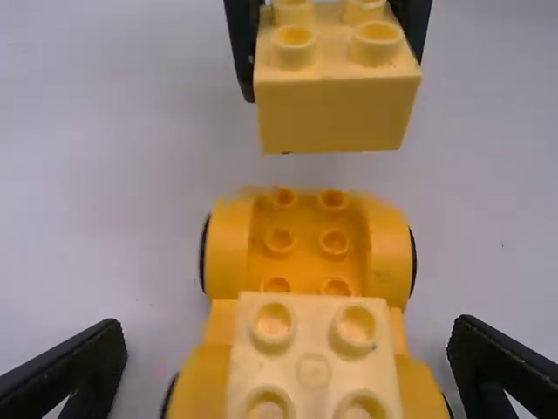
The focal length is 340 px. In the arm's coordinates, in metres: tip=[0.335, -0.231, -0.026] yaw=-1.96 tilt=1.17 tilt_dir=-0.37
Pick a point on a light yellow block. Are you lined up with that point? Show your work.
Light yellow block: at (317, 353)
Going straight down, the gripper lands at: (288, 336)
Error right in the picture ≈ 0.007 m
Error up in the picture ≈ -0.014 m
Picture right, in the arm's axes = (cos(yaw), sin(yaw)) = (cos(-1.96), sin(-1.96)) = (-0.379, -0.925)
Picture up, in the arm's axes = (-sin(yaw), cos(yaw)) = (0.925, -0.379)
Move = error right × picture right + error up × picture up = 0.007 × (-0.379, -0.925) + (-0.014) × (0.925, -0.379) = (-0.016, -0.001) m
New position = tip + move = (0.335, -0.231) + (-0.016, -0.001) = (0.319, -0.232) m
Length of the move = √((-0.016)² + (-0.001)²) = 0.016 m
Lined up (within 0.02 m)? 0.016 < 0.02, so yes
